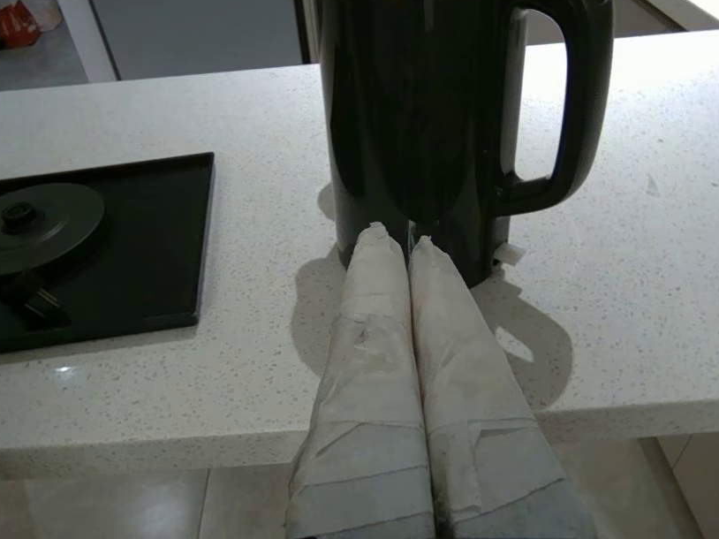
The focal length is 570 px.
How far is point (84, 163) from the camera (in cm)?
56.9
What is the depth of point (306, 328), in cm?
37.8
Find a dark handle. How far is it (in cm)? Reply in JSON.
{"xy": [533, 191], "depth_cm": 34.8}
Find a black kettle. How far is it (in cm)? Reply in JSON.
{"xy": [422, 39], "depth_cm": 27.8}
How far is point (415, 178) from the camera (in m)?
0.331
